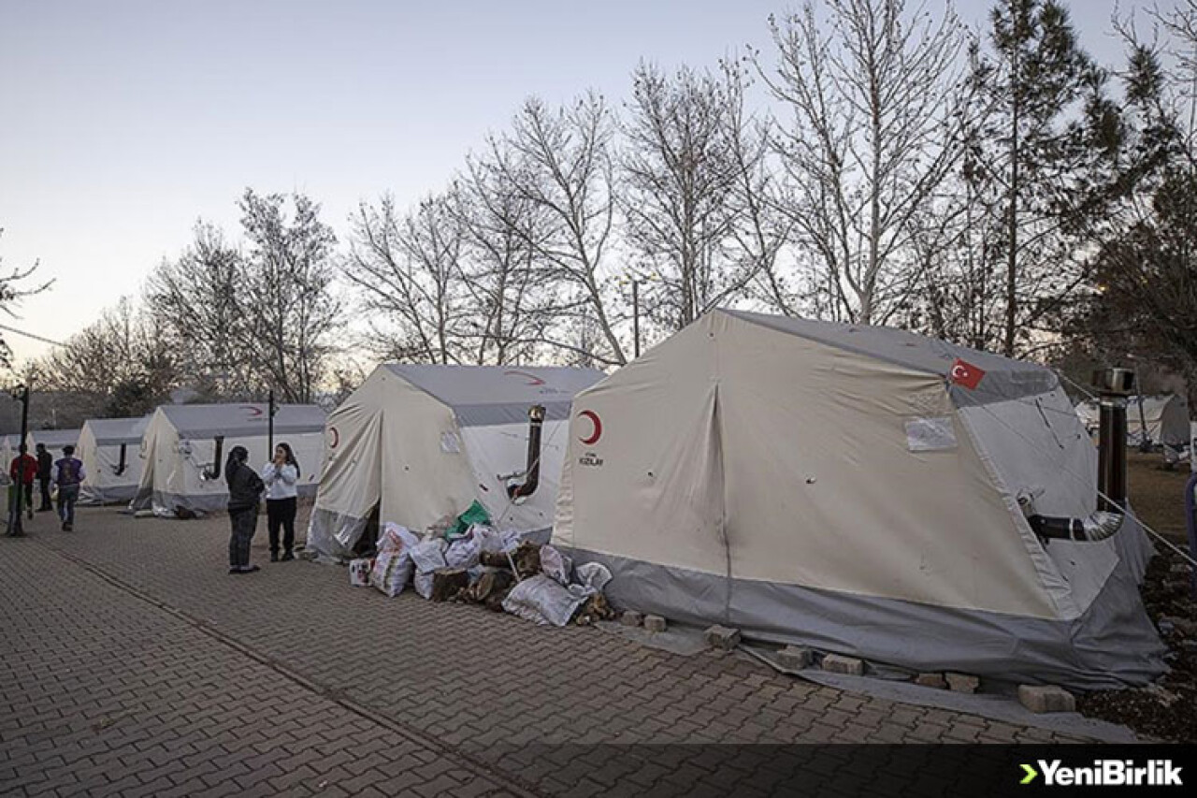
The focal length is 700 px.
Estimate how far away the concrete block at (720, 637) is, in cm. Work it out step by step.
Endpoints: (704, 634), (741, 639)
Real size ~ 30.8 cm
Size in pixels = sqrt((741 - 704)**2 + (639 - 634)**2) = 37 px
Distance = focal length * real size / size in pixels = 700 * 30.8 / 37 = 582.7 cm
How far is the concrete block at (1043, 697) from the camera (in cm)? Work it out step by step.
Endpoints: (1017, 699), (1076, 700)
Real size ~ 35.4 cm
Size in pixels = sqrt((1076 - 1017)**2 + (700 - 699)**2) = 59 px
Distance = focal length * real size / size in pixels = 700 * 35.4 / 59 = 420.0 cm
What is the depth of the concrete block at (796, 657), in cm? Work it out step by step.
Endpoints: (775, 654), (813, 659)
Real size ~ 28.0 cm
Size in pixels = sqrt((813 - 775)**2 + (659 - 654)**2) = 38 px
Distance = focal length * real size / size in pixels = 700 * 28.0 / 38 = 515.8 cm
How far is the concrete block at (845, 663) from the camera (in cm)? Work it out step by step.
Endpoints: (821, 661), (864, 669)
Real size ~ 31.8 cm
Size in pixels = sqrt((864 - 821)**2 + (669 - 661)**2) = 44 px
Distance = focal length * real size / size in pixels = 700 * 31.8 / 44 = 505.9 cm
